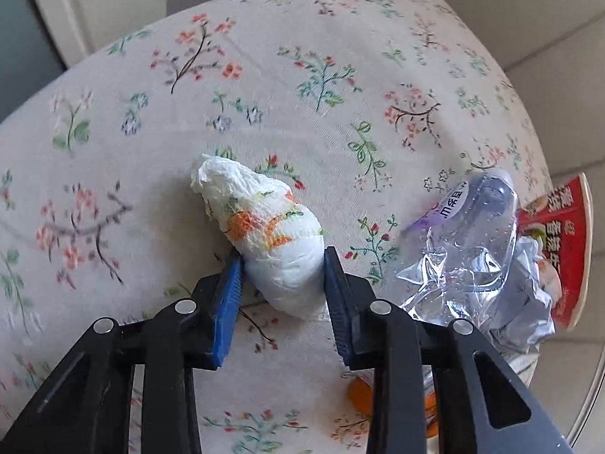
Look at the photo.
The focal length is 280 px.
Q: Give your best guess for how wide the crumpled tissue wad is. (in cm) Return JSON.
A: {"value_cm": 3.3}
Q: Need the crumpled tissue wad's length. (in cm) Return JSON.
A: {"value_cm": 7.9}
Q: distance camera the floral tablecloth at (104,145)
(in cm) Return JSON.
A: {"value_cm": 11.6}
